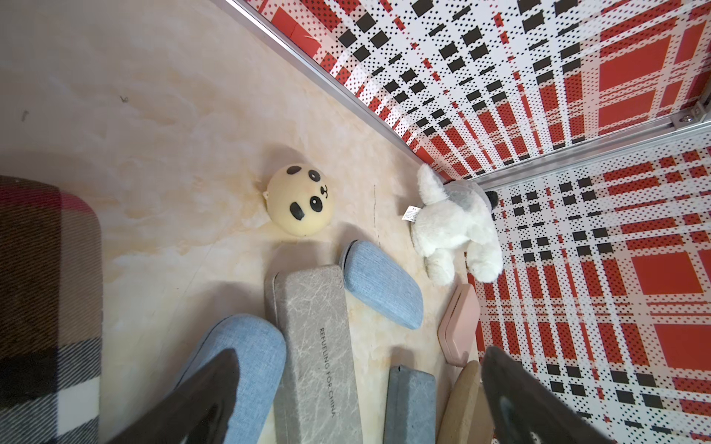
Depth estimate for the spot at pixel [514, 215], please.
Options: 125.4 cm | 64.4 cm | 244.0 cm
64.4 cm
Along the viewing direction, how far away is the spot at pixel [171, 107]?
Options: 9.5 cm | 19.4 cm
19.4 cm
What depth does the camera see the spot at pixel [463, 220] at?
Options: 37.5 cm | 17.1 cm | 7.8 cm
37.5 cm
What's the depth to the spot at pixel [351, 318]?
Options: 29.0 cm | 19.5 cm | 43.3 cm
29.0 cm
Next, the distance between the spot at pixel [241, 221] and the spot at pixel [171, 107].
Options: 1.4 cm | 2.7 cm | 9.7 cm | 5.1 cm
9.7 cm
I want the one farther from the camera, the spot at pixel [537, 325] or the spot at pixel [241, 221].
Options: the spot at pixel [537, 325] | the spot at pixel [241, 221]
the spot at pixel [537, 325]
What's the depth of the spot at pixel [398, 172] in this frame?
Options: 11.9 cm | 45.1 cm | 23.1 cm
45.1 cm
